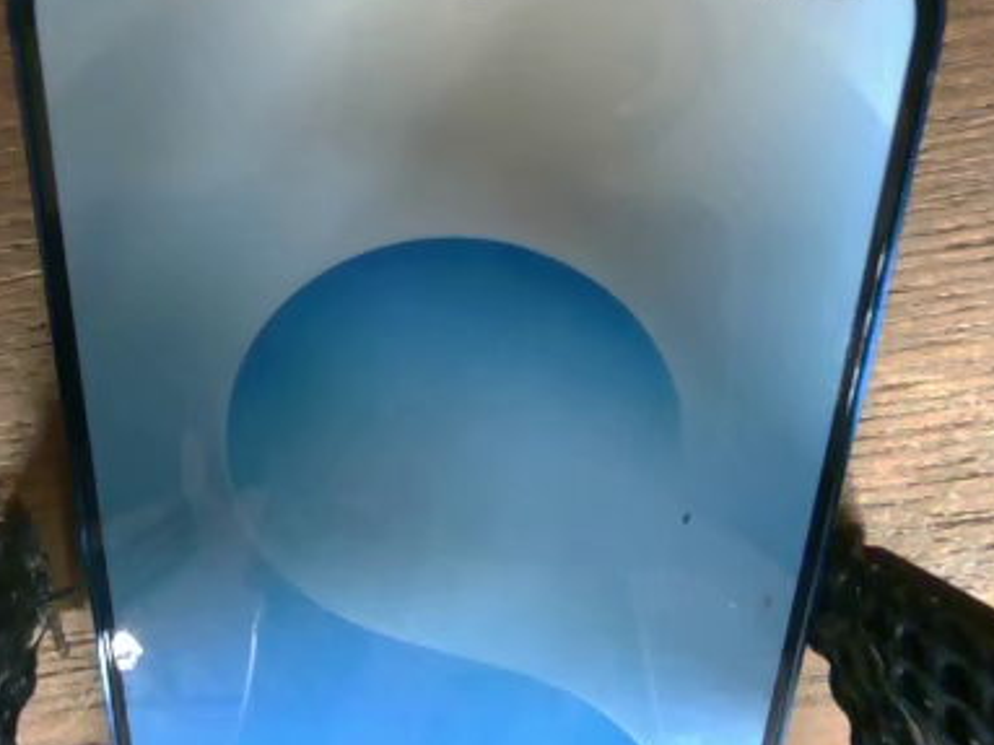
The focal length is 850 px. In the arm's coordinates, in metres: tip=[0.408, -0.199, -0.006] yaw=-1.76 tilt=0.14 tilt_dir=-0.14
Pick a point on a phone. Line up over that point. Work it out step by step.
Phone: at (473, 144)
Going straight down, the gripper lands at: (439, 585)
Error right in the picture ≈ 0.003 m
Error up in the picture ≈ 0.052 m
Picture right, in the arm's axes = (cos(yaw), sin(yaw)) = (cos(-1.76), sin(-1.76)) = (-0.188, -0.982)
Picture up, in the arm's axes = (-sin(yaw), cos(yaw)) = (0.982, -0.188)
Move = error right × picture right + error up × picture up = 0.003 × (-0.188, -0.982) + 0.052 × (0.982, -0.188) = (0.050, -0.013) m
Goal = tip + move = (0.408, -0.199) + (0.050, -0.013) = (0.458, -0.212) m
Distance to move = √(0.050² + (-0.013)²) = 0.052 m
Lined up before moving (within 0.02 m)? 0.052 ≥ 0.02, so no
